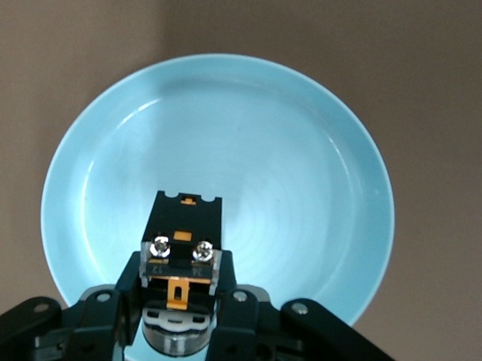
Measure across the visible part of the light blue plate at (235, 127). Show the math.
Actual size ≈ 17.5 cm
Edges: (48, 172), (391, 196)
Size in pixels = √((391 − 48)² + (196 − 172)²) = 344 px
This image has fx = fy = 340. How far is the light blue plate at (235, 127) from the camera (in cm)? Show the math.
Distance = focal length × actual size / size in pixels = 340 × 17.5 / 344 = 17.3 cm
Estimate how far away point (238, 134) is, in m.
0.184
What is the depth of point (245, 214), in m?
0.194
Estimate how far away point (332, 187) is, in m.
0.188
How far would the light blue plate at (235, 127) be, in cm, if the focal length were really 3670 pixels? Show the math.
Distance = focal length × actual size / size in pixels = 3670 × 17.5 / 344 = 186.7 cm
